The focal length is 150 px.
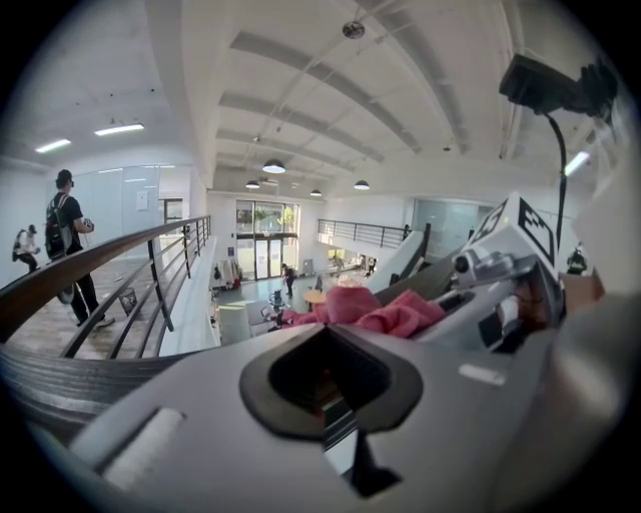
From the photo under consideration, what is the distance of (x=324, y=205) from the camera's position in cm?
847.2

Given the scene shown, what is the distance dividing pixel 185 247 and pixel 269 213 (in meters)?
6.000

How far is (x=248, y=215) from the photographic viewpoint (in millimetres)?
6792

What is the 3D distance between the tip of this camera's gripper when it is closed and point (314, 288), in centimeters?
715.2

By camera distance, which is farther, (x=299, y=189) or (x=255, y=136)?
(x=299, y=189)

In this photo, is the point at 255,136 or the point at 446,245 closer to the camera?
the point at 255,136

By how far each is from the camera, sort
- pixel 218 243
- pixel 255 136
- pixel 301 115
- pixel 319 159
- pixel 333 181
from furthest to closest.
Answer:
pixel 333 181
pixel 218 243
pixel 319 159
pixel 255 136
pixel 301 115

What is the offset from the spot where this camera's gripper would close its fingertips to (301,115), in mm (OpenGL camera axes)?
(-511, 3400, -2905)

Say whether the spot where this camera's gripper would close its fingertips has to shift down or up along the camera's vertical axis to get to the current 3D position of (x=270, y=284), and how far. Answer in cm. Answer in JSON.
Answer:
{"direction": "down", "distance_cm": 175.6}

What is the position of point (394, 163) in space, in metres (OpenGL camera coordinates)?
(2.704, 3.230, -4.912)

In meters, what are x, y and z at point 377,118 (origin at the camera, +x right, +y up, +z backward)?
(1.263, 3.015, -2.706)

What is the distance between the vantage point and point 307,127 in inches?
127.28

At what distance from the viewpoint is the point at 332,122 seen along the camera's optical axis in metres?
3.276

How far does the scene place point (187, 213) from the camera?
4927 mm

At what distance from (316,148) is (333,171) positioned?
2087mm

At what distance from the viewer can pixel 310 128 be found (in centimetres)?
328.5

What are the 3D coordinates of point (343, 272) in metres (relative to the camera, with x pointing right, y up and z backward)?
(1.296, -1.390, -9.212)

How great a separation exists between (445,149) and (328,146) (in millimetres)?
3540

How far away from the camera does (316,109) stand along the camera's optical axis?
9.173 ft

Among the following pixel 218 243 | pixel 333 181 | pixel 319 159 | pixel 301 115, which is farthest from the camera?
pixel 333 181

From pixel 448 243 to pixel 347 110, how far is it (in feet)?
19.176

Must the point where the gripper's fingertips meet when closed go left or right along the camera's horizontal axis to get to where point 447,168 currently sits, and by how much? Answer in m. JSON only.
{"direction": "right", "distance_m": 3.896}

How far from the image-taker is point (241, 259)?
274.16 inches

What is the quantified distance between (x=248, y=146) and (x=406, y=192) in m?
5.671

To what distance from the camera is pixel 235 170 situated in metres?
5.698

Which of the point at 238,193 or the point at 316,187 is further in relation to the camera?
the point at 316,187

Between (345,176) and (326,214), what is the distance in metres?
2.381
